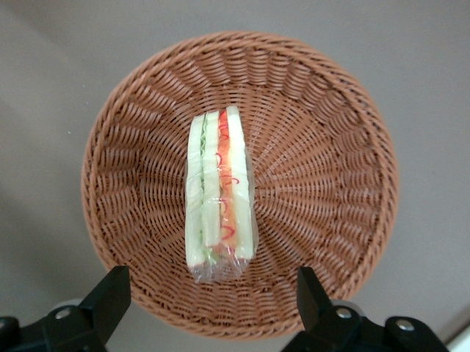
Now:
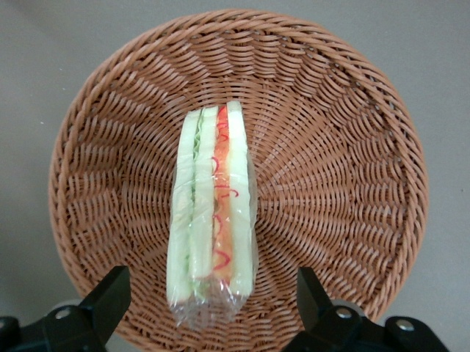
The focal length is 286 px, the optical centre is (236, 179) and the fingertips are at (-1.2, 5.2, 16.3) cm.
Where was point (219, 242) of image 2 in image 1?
[225, 218]
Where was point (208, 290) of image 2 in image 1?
[219, 254]
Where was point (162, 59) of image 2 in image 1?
[171, 74]
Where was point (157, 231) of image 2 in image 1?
[171, 220]
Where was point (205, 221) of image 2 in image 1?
[213, 203]
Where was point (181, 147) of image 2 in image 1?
[190, 146]
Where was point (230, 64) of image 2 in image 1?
[227, 75]
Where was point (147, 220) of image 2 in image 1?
[163, 211]
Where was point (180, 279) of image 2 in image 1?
[196, 247]
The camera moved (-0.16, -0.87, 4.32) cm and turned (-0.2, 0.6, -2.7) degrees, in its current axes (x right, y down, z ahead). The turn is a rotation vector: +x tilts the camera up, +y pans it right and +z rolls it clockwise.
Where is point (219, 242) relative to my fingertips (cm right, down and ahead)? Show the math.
In image 1: (225, 218)
Lens distortion: small
Corrected for the turn = (225, 218) rotated by (0.2, -0.6, 2.7) degrees = (220, 216)
Shift in y = 216 - 242 = -26 px
Pixels from centre = 216 - 179 = 37 px
Depth = (focal length × move down - pixels from centre × move ahead) / shift = (286 × (-0.87) - 37 × 4.32) / (-26) = (-248.82 - 159.84) / (-26) = -408.66 / (-26) = 15.7 cm
Right of the camera = (x - centre x) × depth / focal length = (219 - 236) × 15.7 / 286 = -0.9 cm
Down from the camera = (y - centre y) × depth / focal length = (242 - 179) × 15.7 / 286 = 3.5 cm
Offset = (right, down, depth) - fingertips = (-0.9, 3.5, 15.7) - (-1.2, 5.2, 16.3) = (0.3, -1.7, -0.6) cm
Between the fingers? no
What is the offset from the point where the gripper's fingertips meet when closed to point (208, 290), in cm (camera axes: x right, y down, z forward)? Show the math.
In image 1: (219, 254)
Lens distortion: small
Corrected for the turn = (219, 254) rotated by (0.2, -0.6, 2.7) degrees = (213, 252)
Shift in y = 252 - 290 = -38 px
Pixels from centre = 252 - 179 = 73 px
Depth = (focal length × move down - pixels from centre × move ahead) / shift = (286 × (-0.87) - 73 × 4.32) / (-38) = (-248.82 - 315.36) / (-38) = -564.18 / (-38) = 14.8 cm
Right of the camera = (x - centre x) × depth / focal length = (208 - 236) × 14.8 / 286 = -1.4 cm
Down from the camera = (y - centre y) × depth / focal length = (290 - 179) × 14.8 / 286 = 5.7 cm
Offset = (right, down, depth) - fingertips = (-1.4, 5.7, 14.8) - (-1.2, 5.2, 16.3) = (-0.2, 0.5, -1.5) cm
Between the fingers? yes
